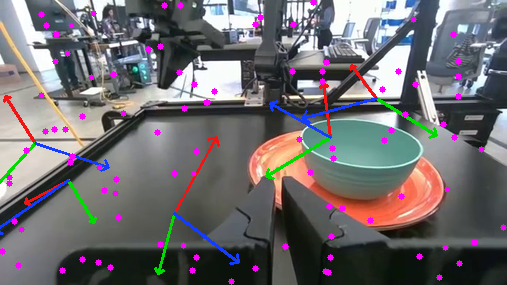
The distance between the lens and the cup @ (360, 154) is 39.0 centimeters.
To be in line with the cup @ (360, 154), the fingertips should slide 14.9 centimeters to the right.
